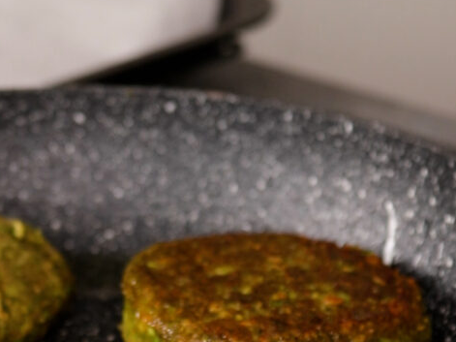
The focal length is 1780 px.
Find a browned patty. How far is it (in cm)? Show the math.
Position in the image: (270, 320)
Edges: (124, 307), (428, 331)
Size in the image = √((428 − 124)² + (331 − 307)²) = 305 px
True size ≈ 8.8 cm
Distance from the camera = focal length × true size ÷ size in the image = 1780 × 8.8 ÷ 305 = 51.4 cm
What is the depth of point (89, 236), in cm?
59.2
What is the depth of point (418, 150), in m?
0.555
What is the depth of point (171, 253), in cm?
54.8
